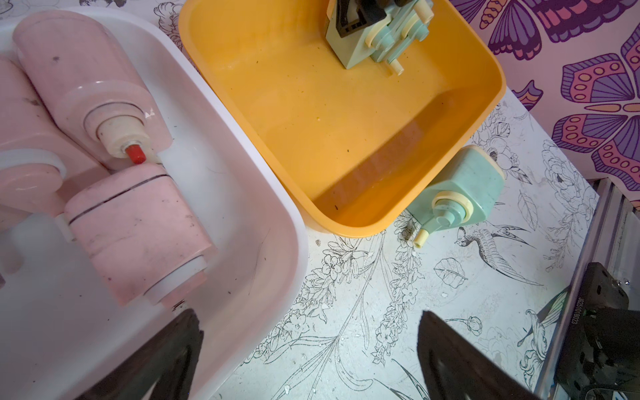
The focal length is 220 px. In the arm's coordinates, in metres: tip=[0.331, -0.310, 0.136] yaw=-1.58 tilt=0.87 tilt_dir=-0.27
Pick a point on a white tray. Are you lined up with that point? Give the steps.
White tray: pixel (70, 335)
Where the gripper would land if lowered straight down: (285, 310)
Error right in the picture ≈ -0.141 m
Error up in the picture ≈ -0.016 m
Picture right, in the arm's axes = (cos(yaw), sin(yaw)) = (cos(-1.58), sin(-1.58)) = (-0.009, -1.000)
Picture up, in the arm's axes = (-sin(yaw), cos(yaw)) = (1.000, -0.009)
Move = error right * picture right + error up * picture up = -0.141 * (-0.009, -1.000) + (-0.016) * (1.000, -0.009) = (-0.015, 0.141) m
Goal = tip + move = (0.331, -0.310) + (-0.015, 0.141) = (0.316, -0.169) m
Length of the move = sqrt((-0.015)^2 + 0.141^2) = 0.142 m
Lined up (within 0.02 m)? 0.142 >= 0.02, so no
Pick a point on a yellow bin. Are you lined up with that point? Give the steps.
Yellow bin: pixel (356, 135)
Where the gripper would land if lowered straight down: (285, 310)
Error right in the picture ≈ 0.097 m
Error up in the picture ≈ 0.180 m
Picture right, in the arm's axes = (cos(yaw), sin(yaw)) = (cos(-1.58), sin(-1.58)) = (-0.009, -1.000)
Picture up, in the arm's axes = (-sin(yaw), cos(yaw)) = (1.000, -0.009)
Move = error right * picture right + error up * picture up = 0.097 * (-0.009, -1.000) + 0.180 * (1.000, -0.009) = (0.179, -0.099) m
Goal = tip + move = (0.331, -0.310) + (0.179, -0.099) = (0.510, -0.409) m
Length of the move = sqrt(0.179^2 + (-0.099)^2) = 0.205 m
Lined up (within 0.02 m)? 0.205 >= 0.02, so no
